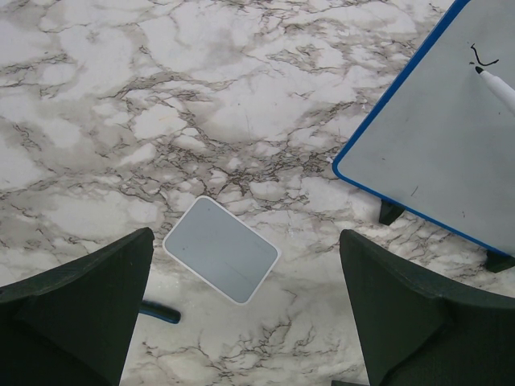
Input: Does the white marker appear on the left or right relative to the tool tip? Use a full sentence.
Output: Compared with the jaws, the white marker is off to the right.
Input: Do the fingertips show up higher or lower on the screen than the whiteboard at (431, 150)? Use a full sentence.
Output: In the 2D image, the fingertips appear lower than the whiteboard at (431, 150).
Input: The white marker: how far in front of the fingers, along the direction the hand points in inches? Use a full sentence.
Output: Along the tool axis, the white marker sits beyond the tool tip by 4.3 inches.
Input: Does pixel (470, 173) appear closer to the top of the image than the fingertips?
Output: Yes.
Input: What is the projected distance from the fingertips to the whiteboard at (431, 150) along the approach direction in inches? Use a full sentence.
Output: Along the gripper's pointing direction, the whiteboard at (431, 150) lies ahead of the fingertips by 5.0 inches.
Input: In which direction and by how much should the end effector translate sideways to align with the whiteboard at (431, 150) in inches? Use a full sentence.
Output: To line the gripper up with the whiteboard at (431, 150), it needs to move 6.2 inches to the right.
